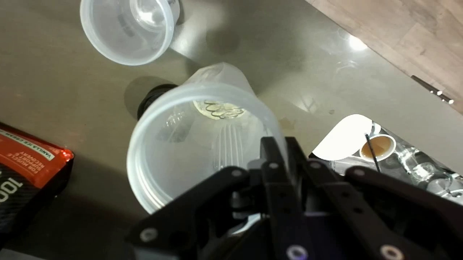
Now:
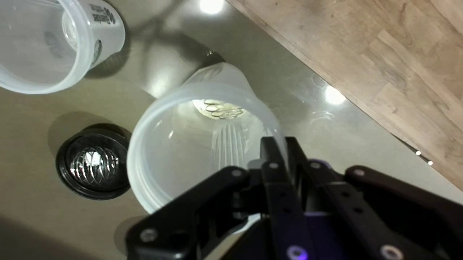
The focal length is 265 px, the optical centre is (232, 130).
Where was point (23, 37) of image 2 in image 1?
[114, 22]
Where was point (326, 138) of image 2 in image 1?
[351, 84]
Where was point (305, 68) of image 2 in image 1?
[332, 23]
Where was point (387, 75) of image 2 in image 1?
[416, 15]
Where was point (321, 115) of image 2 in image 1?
[346, 64]
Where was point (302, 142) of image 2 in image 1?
[329, 89]
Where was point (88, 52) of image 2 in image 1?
[172, 31]
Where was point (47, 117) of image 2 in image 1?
[123, 82]
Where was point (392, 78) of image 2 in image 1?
[421, 18]
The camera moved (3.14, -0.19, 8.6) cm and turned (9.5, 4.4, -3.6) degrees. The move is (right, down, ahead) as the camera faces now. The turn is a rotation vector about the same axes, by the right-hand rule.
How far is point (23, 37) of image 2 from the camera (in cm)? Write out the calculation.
In image 1: (114, 22)
Lens distortion: small
With the camera's turn undone = (114, 22) rotated by (-9.5, -4.4, 3.6) degrees = (102, 60)
Shift in x = 102 - 23 = 79 px
Pixels from centre = 102 - 232 = -130 px
Depth = (focal length · move right - pixels from centre · move ahead) / shift = (265 · 3.14 - (-130) · 8.6) / 79 = (832.1 - (-1118)) / 79 = 1950.1 / 79 = 24.7 cm
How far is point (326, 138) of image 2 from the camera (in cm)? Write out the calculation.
In image 1: (351, 84)
Lens distortion: small
With the camera's turn undone = (351, 84) rotated by (-9.5, -4.4, 3.6) degrees = (327, 136)
Shift in y = 136 - 138 = -2 px, too small to triangulate
Depth ≈ 38.9 cm
